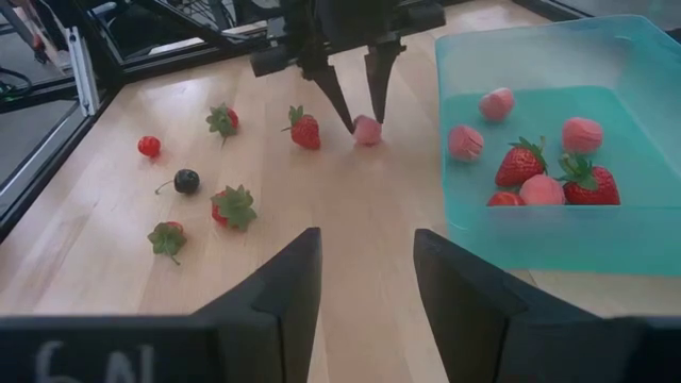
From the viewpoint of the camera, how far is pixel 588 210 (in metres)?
0.182

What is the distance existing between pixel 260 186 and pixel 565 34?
0.345m

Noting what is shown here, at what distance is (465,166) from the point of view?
1.029ft

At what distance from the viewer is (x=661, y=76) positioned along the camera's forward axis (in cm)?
30.9

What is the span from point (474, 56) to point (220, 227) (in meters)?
0.317

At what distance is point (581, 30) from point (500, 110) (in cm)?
11.4

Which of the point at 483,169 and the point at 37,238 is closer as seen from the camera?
the point at 483,169

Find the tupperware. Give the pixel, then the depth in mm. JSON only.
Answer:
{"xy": [553, 230], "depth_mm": 199}

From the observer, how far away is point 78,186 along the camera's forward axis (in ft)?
1.355

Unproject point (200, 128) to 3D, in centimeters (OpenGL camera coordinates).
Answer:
(-18.6, 8.2, -46.3)

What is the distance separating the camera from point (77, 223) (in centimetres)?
35.8

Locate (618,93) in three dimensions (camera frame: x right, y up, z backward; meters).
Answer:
(0.287, 0.099, -0.351)

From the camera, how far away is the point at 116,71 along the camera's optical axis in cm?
62.6

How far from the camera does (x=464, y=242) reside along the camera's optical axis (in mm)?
223

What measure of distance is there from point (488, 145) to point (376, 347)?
218 millimetres

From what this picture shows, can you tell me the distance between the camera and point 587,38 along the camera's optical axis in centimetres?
34.6

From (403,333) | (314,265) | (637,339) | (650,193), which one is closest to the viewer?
(637,339)

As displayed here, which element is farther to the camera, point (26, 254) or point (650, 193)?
point (26, 254)
